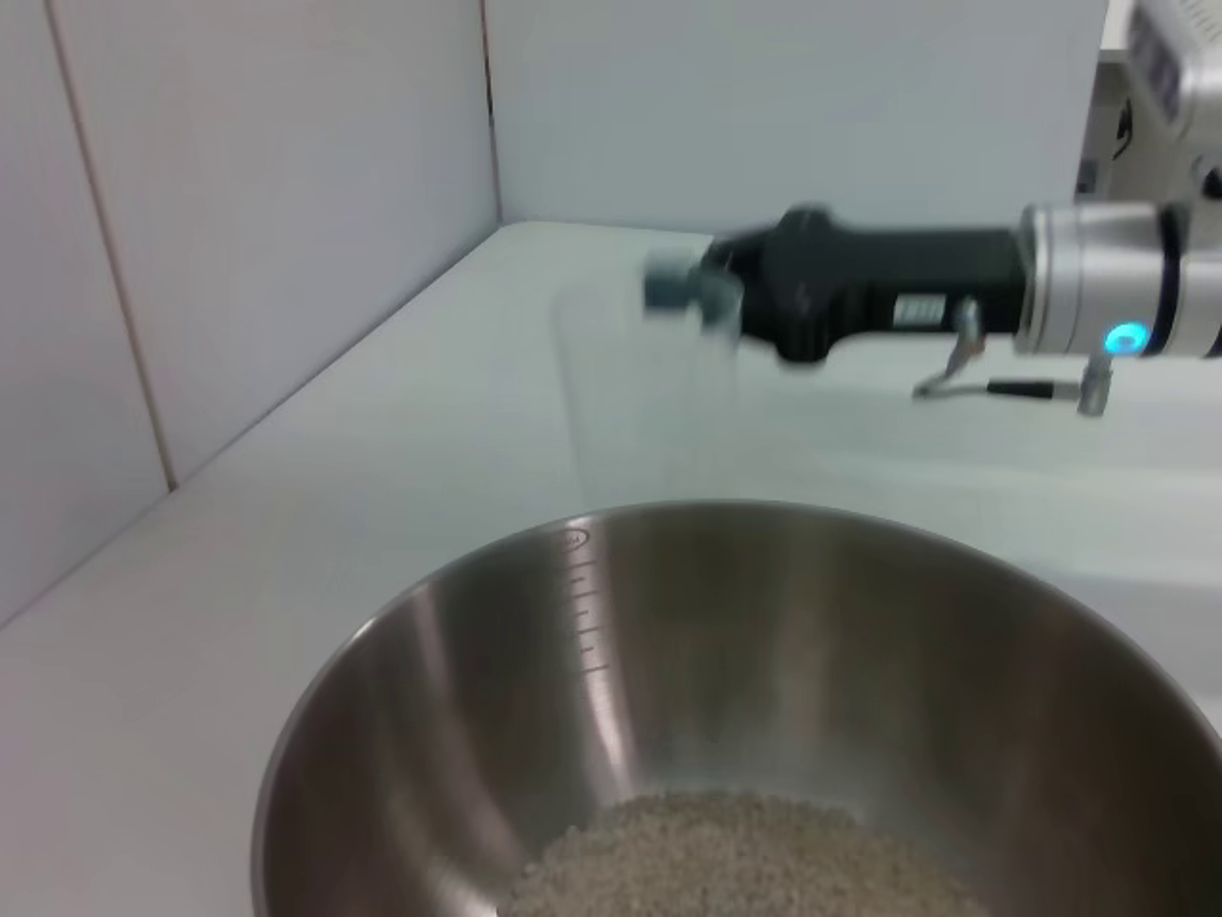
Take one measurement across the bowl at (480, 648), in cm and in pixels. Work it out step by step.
True size ~ 22.1 cm
Edge pixels: (296, 709), (1196, 709)
Size in the image = 1196 - 296 = 900 px
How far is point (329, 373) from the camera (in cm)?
65.7
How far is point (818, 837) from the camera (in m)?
0.36
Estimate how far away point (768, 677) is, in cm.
37.5
